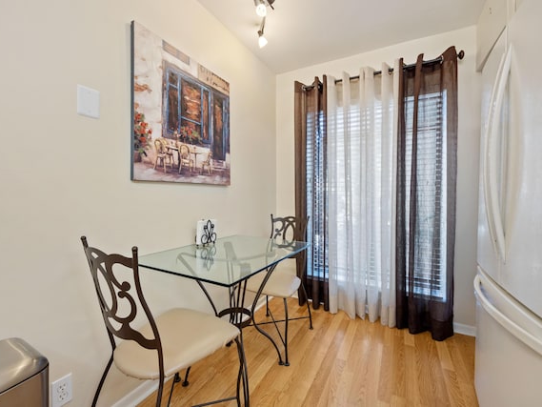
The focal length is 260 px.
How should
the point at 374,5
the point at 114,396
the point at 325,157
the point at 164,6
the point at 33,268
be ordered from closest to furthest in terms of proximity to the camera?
the point at 33,268 < the point at 114,396 < the point at 164,6 < the point at 374,5 < the point at 325,157

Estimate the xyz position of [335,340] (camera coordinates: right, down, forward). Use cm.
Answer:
(52, 111, 213)

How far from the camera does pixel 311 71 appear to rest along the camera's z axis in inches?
112

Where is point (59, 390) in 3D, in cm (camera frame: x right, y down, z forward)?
(-94, 83, 116)

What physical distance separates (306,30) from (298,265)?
83.4 inches

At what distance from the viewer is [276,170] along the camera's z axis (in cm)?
300

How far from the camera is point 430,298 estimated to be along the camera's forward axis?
7.37 feet

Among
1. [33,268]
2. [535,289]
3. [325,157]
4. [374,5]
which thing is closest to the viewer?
[535,289]

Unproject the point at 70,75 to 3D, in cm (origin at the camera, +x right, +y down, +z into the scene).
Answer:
(-91, -58, 118)

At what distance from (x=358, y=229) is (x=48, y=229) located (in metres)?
2.24

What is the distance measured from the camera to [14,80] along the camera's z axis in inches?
40.0

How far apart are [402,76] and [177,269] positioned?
2328mm

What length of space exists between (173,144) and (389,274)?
2.07m

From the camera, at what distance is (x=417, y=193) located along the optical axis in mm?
2235

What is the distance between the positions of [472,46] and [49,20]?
9.35 ft

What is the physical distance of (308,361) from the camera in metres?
1.86

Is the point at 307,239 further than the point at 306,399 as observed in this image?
Yes

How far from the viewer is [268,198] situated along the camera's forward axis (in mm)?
2861

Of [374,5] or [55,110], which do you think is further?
[374,5]

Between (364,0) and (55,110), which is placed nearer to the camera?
(55,110)

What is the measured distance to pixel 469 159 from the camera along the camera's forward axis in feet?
7.19

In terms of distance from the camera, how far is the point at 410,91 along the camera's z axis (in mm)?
2292

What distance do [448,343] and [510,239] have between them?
1536 millimetres
